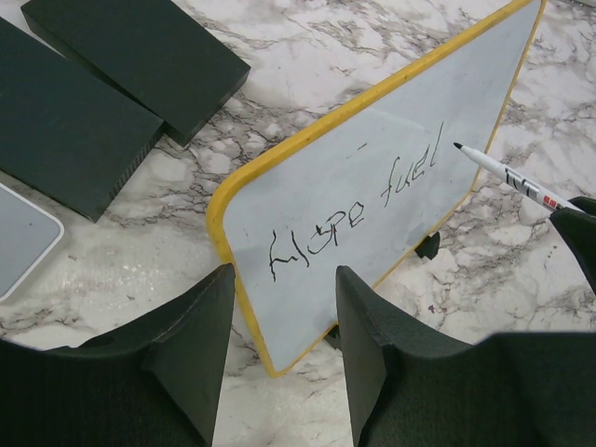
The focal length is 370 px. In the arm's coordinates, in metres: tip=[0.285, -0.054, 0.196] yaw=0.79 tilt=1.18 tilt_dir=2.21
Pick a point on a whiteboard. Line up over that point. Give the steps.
Whiteboard: at (352, 191)
Where the gripper would land: (256, 287)
Offset right in the image ≈ 0.053 m
Offset up in the image ≈ 0.056 m
Image right, in the arm's axes = (cos(yaw), sin(yaw)) = (cos(0.79), sin(0.79)) = (0.704, 0.710)
Image up, in the arm's axes = (-sin(yaw), cos(yaw)) = (-0.710, 0.704)
Move = offset right × image right + offset up × image up = 0.053 × (0.704, 0.710) + 0.056 × (-0.710, 0.704) = (-0.002, 0.077) m
Target = tip + move = (0.285, -0.054) + (-0.002, 0.077) = (0.283, 0.023) m
Length of the move = √((-0.002)² + 0.077²) = 0.077 m
Lined up before the move (within 0.02 m)? 0.077 ≥ 0.02, so no
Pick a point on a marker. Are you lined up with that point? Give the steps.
Marker: at (514, 179)
Where the gripper would land: (256, 287)
Offset right in the image ≈ 0.165 m
Offset up in the image ≈ 0.075 m
Image right, in the arm's axes = (cos(yaw), sin(yaw)) = (cos(0.79), sin(0.79)) = (0.704, 0.710)
Image up, in the arm's axes = (-sin(yaw), cos(yaw)) = (-0.710, 0.704)
Move = offset right × image right + offset up × image up = 0.165 × (0.704, 0.710) + 0.075 × (-0.710, 0.704) = (0.063, 0.170) m
Target = tip + move = (0.285, -0.054) + (0.063, 0.170) = (0.348, 0.116) m
Length of the move = √(0.063² + 0.170²) = 0.181 m
Lined up (within 0.02 m)? 0.181 ≥ 0.02, so no
